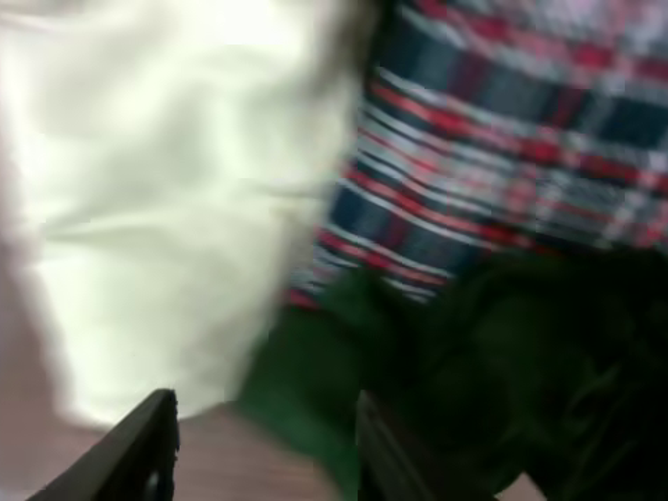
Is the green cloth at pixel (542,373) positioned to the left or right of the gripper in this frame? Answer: I'd say right.
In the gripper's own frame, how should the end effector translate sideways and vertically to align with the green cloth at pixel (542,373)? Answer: To line the gripper up with the green cloth at pixel (542,373) in its own frame, it should move 10.6 centimeters right and 4.7 centimeters down.
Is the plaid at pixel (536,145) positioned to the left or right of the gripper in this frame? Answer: I'd say right.
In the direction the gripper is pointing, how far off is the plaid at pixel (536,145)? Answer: Around 10.5 centimeters forward.
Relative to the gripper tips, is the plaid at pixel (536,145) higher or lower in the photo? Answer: In the photo, the plaid at pixel (536,145) appears higher than the gripper tips.
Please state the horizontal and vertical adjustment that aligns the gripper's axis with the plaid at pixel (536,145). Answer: Aligning the claw with the plaid at pixel (536,145) in the tool frame takes 10.5 centimeters right and 3.2 centimeters up.
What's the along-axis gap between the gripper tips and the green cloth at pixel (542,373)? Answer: The green cloth at pixel (542,373) is 6.6 centimeters ahead.
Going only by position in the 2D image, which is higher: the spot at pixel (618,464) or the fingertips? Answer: In the 2D image, the fingertips appear higher than the spot at pixel (618,464).
